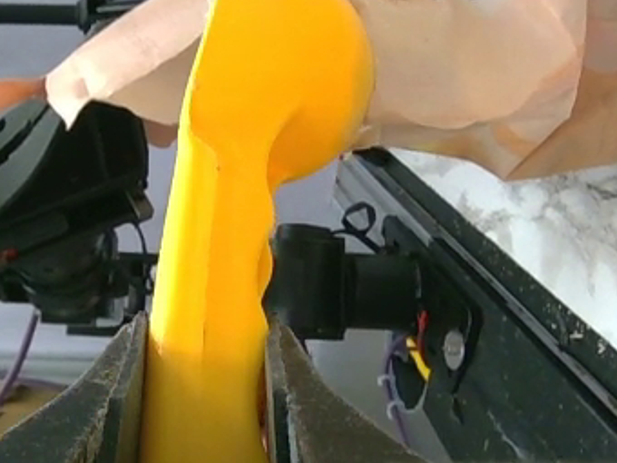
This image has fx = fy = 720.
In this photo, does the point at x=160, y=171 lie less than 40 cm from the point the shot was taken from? No.
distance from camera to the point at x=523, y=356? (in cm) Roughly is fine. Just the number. 45
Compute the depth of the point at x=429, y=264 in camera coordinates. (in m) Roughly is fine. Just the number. 0.57
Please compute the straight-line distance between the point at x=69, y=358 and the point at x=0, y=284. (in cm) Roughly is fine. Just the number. 42
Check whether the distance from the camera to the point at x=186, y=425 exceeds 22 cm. No.
